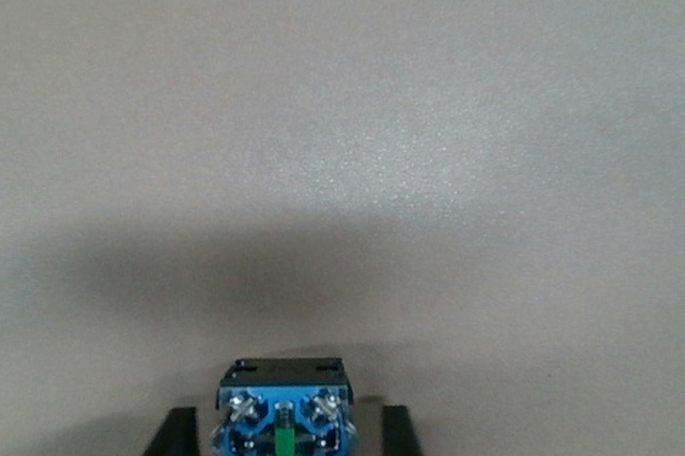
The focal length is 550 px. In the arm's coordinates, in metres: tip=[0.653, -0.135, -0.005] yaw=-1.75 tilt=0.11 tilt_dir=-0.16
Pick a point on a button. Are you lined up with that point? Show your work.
Button: at (282, 451)
Spot straight below the gripper: (288, 432)
Error right in the image ≈ 0.001 m
Error up in the image ≈ 0.007 m, ignoring height (the point only appears below the landing spot because of the viewpoint)
Image right, in the arm's axes = (cos(yaw), sin(yaw)) = (cos(-1.75), sin(-1.75)) = (-0.178, -0.984)
Image up, in the arm's axes = (-sin(yaw), cos(yaw)) = (0.984, -0.178)
Move = error right * image right + error up * image up = 0.001 * (-0.178, -0.984) + 0.007 * (0.984, -0.178) = (0.007, -0.002) m
Target = tip + move = (0.653, -0.135) + (0.007, -0.002) = (0.660, -0.137) m
Distance to move = sqrt(0.007^2 + (-0.002)^2) = 0.007 m
Lined up (within 0.02 m)? 0.007 < 0.02, so yes
